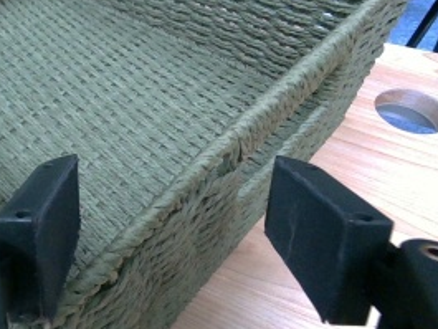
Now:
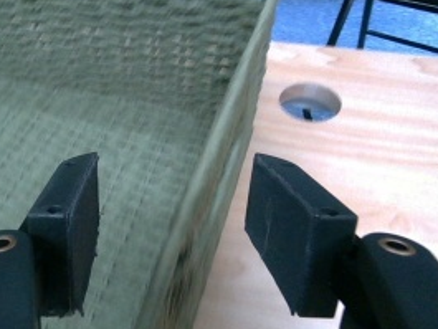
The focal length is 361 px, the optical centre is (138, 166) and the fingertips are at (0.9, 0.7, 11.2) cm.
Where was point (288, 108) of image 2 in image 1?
[383, 113]
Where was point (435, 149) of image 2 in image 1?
out of view
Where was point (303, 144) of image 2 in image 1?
[400, 155]
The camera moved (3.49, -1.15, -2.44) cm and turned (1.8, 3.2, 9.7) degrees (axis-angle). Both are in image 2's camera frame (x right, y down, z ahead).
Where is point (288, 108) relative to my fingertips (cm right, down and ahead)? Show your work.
Same point in image 1: (383, 113)
Lens distortion: small
Without the rotation = (383, 113) rotated by (-1.8, -3.2, -9.7) degrees = (343, 89)
Shift in x = 343 − 288 = 55 px
Pixels from centre = 343 − 138 = 205 px
Depth = (focal length × move right − pixels from centre × move ahead) ÷ shift = (361 × 3.49 − 205 × (-2.44)) ÷ 55 = (1259.89 − (-500.2)) ÷ 55 = 1760.09 ÷ 55 = 32.0 cm
Right of the camera = (x − centre x) × depth ÷ focal length = (288 − 138) × 32.0 ÷ 361 = 13.3 cm
Down from the camera = (y − centre y) × depth ÷ focal length = (108 − 166) × 32.0 ÷ 361 = -5.1 cm
From the fingertips = (right, down, depth) − fingertips = (13.3, -5.1, 32.0) − (0.9, 0.7, 11.2) = (12.4, -5.8, 20.8) cm
Between the fingers? no
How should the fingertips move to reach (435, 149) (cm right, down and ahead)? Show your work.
Same point in image 1: out of view, so can't triangulate
Estimated depth ≈ 25.9 cm
Right of the camera ≈ 21.6 cm
Down from the camera ≈ -1.2 cm
From the fingertips = (right, down, depth) − fingertips = (21.6, -1.2, 25.9) − (0.9, 0.7, 11.2) = (20.7, -1.9, 14.7) cm
Between the fingers? no
